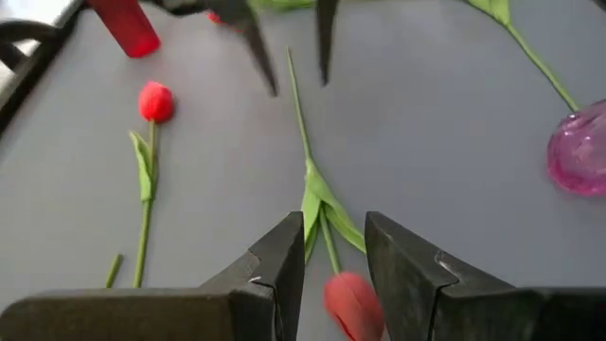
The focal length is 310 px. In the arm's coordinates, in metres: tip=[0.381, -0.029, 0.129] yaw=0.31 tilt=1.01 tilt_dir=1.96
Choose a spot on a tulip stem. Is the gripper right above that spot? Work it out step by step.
Tulip stem: at (333, 257)
Where the gripper would land: (343, 304)
Offset right in the picture ≈ -0.005 m
Offset up in the picture ≈ 0.039 m
Picture right, in the arm's axes = (cos(yaw), sin(yaw)) = (cos(0.31), sin(0.31)) = (0.952, 0.305)
Picture up, in the arm's axes = (-sin(yaw), cos(yaw)) = (-0.305, 0.952)
Move = offset right * picture right + offset up * picture up = -0.005 * (0.952, 0.305) + 0.039 * (-0.305, 0.952) = (-0.017, 0.036) m
Target = tip + move = (0.381, -0.029) + (-0.017, 0.036) = (0.364, 0.007) m
Distance to move = sqrt((-0.017)^2 + 0.036^2) = 0.040 m
Lined up (within 0.02 m)? 0.040 >= 0.02, so no
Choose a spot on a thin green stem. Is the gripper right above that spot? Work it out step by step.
Thin green stem: at (291, 67)
Where the gripper would land: (343, 304)
Offset right in the picture ≈ -0.043 m
Offset up in the picture ≈ 0.272 m
Picture right, in the arm's axes = (cos(yaw), sin(yaw)) = (cos(0.31), sin(0.31)) = (0.952, 0.305)
Picture up, in the arm's axes = (-sin(yaw), cos(yaw)) = (-0.305, 0.952)
Move = offset right * picture right + offset up * picture up = -0.043 * (0.952, 0.305) + 0.272 * (-0.305, 0.952) = (-0.124, 0.246) m
Target = tip + move = (0.381, -0.029) + (-0.124, 0.246) = (0.257, 0.217) m
Distance to move = sqrt((-0.124)^2 + 0.246^2) = 0.275 m
Lined up (within 0.02 m)? 0.275 >= 0.02, so no
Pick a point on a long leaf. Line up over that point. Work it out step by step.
Long leaf: at (142, 148)
Where the gripper would land: (343, 304)
Offset right in the picture ≈ -0.195 m
Offset up in the picture ≈ 0.161 m
Picture right, in the arm's axes = (cos(yaw), sin(yaw)) = (cos(0.31), sin(0.31)) = (0.952, 0.305)
Picture up, in the arm's axes = (-sin(yaw), cos(yaw)) = (-0.305, 0.952)
Move = offset right * picture right + offset up * picture up = -0.195 * (0.952, 0.305) + 0.161 * (-0.305, 0.952) = (-0.235, 0.094) m
Target = tip + move = (0.381, -0.029) + (-0.235, 0.094) = (0.146, 0.065) m
Distance to move = sqrt((-0.235)^2 + 0.094^2) = 0.253 m
Lined up already (within 0.02 m)? 0.253 >= 0.02, so no
